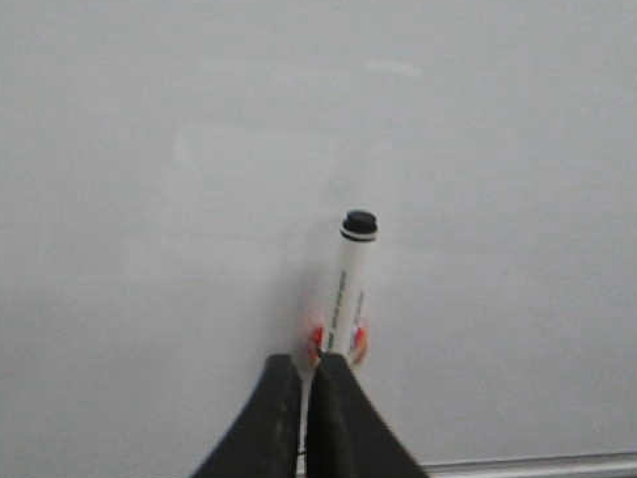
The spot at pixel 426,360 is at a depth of 0.34 meters.
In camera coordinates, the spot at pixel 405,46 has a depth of 0.25 meters.
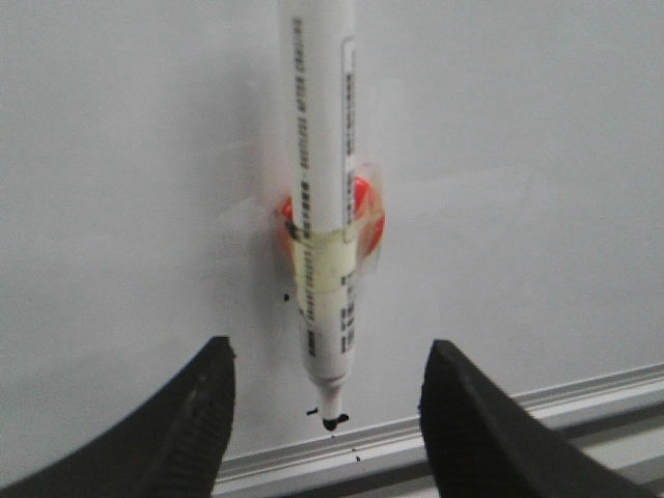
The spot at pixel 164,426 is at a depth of 0.08 meters.
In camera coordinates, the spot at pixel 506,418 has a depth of 0.08 meters.
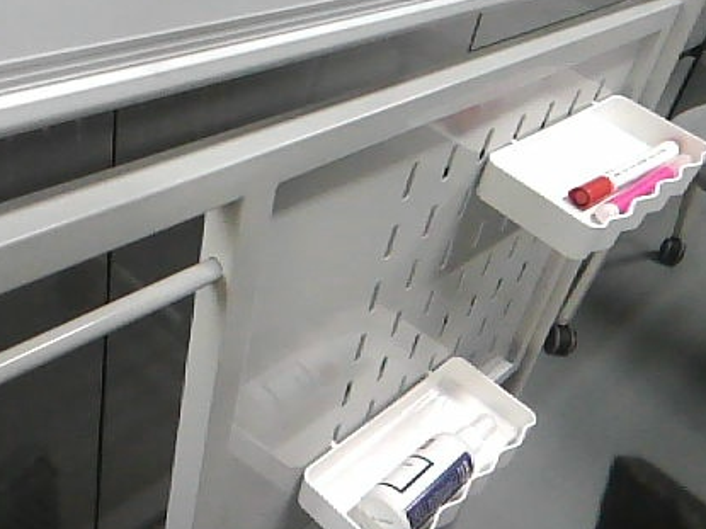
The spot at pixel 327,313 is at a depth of 0.48 meters.
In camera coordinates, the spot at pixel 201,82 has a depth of 0.28 meters.
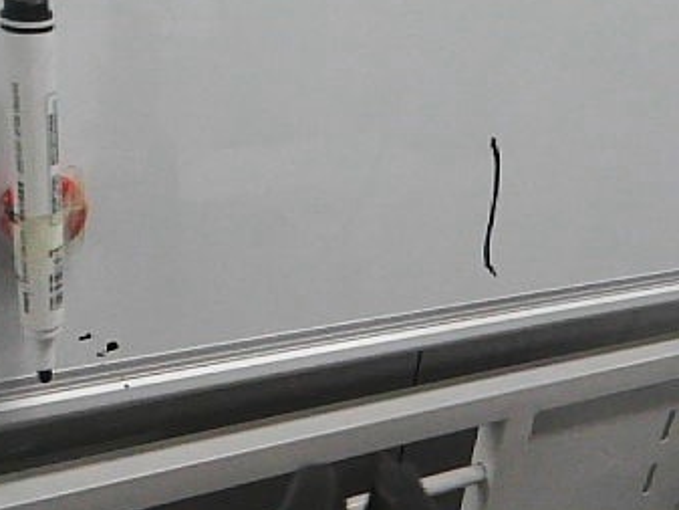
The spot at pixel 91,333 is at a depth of 0.38 meters.
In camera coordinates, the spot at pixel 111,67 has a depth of 0.34 meters.
